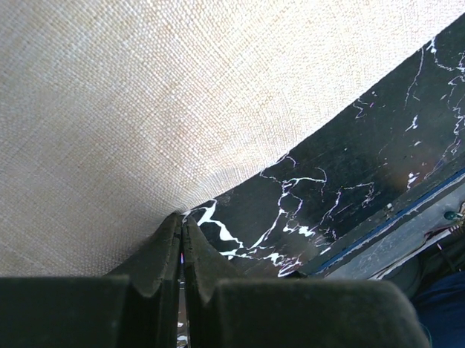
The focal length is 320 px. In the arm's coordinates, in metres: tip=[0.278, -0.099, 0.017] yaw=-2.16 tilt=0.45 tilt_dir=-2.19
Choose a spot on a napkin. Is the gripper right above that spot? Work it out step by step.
Napkin: pixel (100, 104)
Spot straight below the gripper: (178, 215)
Offset right in the image ≈ -0.023 m
Offset up in the image ≈ 0.072 m
Image right, in the arm's axes = (cos(yaw), sin(yaw)) = (cos(-2.16), sin(-2.16)) = (-0.556, -0.831)
Image up, in the arm's axes = (-sin(yaw), cos(yaw)) = (0.831, -0.556)
Move = offset right · image right + offset up · image up = -0.023 · (-0.556, -0.831) + 0.072 · (0.831, -0.556) = (0.073, -0.021) m
Goal = tip + move = (0.278, -0.099) + (0.073, -0.021) = (0.351, -0.120) m
Distance to move = √(0.073² + (-0.021)²) = 0.076 m
Lined up (within 0.02 m)? 0.076 ≥ 0.02, so no
